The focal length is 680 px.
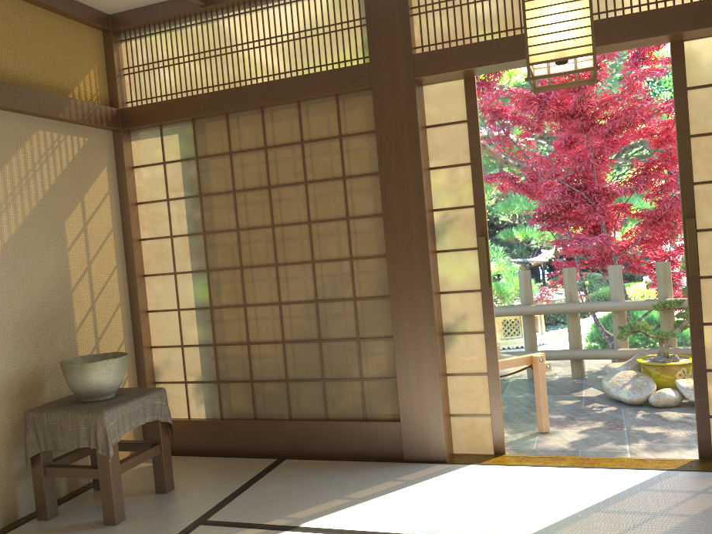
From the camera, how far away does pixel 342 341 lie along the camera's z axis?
13.9ft

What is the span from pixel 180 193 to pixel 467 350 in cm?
215

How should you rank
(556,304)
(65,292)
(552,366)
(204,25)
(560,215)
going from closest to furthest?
(65,292) → (204,25) → (556,304) → (560,215) → (552,366)

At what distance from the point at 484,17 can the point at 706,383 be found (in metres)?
2.34

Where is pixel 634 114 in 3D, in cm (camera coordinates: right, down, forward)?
(245, -134, 609)

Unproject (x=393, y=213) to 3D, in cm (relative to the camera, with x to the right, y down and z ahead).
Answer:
(22, -31, 400)

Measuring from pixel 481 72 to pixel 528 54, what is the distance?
1.67 m

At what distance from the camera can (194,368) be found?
4.63 m

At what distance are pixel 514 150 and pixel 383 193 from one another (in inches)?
249

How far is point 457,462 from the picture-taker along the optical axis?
3998 mm

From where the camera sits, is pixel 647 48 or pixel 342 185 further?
pixel 647 48

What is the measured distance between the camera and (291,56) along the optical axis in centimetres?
426

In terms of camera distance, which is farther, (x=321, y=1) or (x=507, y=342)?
(x=507, y=342)

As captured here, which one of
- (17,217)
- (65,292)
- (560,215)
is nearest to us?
(17,217)

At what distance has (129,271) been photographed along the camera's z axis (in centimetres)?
464

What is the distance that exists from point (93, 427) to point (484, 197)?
2474 millimetres

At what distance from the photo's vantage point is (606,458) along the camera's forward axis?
12.7 ft

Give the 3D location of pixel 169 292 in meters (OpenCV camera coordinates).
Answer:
(-1.28, 0.18, 4.66)

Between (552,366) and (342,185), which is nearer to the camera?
(342,185)

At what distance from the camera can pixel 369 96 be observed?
411cm

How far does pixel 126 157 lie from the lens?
182 inches

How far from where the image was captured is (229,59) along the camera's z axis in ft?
14.4

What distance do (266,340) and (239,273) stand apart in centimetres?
47
